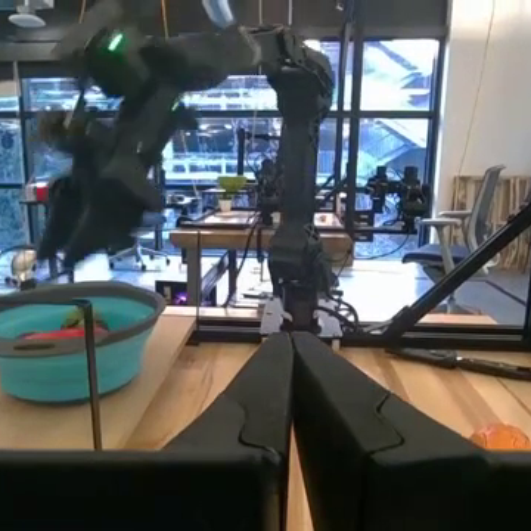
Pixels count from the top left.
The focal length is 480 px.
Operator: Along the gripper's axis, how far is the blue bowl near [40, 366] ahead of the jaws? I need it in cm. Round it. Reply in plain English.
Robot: The remaining forward travel before the fingers are even with the blue bowl is 26 centimeters.
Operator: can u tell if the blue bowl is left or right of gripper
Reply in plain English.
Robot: To reach the blue bowl, the hand has to go left.
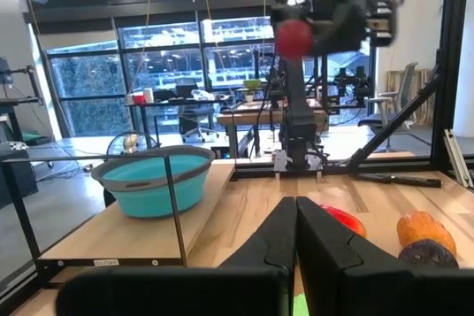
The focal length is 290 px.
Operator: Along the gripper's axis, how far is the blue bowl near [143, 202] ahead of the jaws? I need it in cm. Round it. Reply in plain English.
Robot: The remaining forward travel before the fingers are even with the blue bowl near [143, 202] is 28 centimeters.
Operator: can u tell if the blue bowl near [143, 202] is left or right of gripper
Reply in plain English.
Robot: To reach the blue bowl near [143, 202], the hand has to go left.
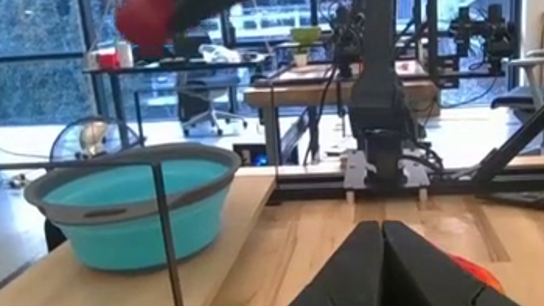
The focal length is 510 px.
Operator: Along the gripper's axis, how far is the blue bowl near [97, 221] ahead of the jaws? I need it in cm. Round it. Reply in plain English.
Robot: The remaining forward travel before the fingers are even with the blue bowl near [97, 221] is 25 centimeters.
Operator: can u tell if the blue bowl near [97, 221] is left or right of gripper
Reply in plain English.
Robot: To reach the blue bowl near [97, 221], the hand has to go left.
